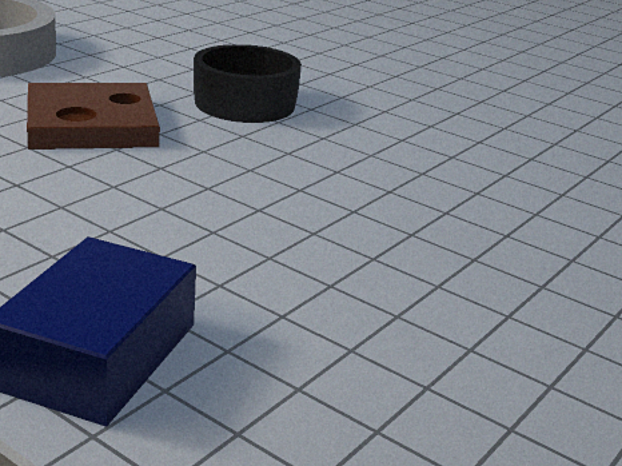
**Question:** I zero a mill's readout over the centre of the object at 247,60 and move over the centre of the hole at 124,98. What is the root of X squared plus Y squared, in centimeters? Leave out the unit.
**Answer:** 7

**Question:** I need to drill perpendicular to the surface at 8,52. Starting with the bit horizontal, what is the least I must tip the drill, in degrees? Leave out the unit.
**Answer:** 0

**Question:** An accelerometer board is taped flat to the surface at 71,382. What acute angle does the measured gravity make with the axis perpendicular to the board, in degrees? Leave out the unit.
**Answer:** 90

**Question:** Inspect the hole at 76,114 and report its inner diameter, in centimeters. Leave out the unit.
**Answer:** 2

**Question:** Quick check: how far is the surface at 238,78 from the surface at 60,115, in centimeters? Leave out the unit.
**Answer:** 9

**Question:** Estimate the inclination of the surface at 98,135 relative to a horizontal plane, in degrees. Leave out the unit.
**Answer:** 90

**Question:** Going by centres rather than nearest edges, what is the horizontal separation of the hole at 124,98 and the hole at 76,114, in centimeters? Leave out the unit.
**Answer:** 3

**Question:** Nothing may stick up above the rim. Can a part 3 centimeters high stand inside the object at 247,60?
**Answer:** No.

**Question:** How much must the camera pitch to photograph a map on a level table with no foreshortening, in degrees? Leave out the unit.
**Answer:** 62

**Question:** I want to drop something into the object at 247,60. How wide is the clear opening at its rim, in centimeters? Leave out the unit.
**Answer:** 5

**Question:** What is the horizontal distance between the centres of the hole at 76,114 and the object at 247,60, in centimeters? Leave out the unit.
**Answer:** 10

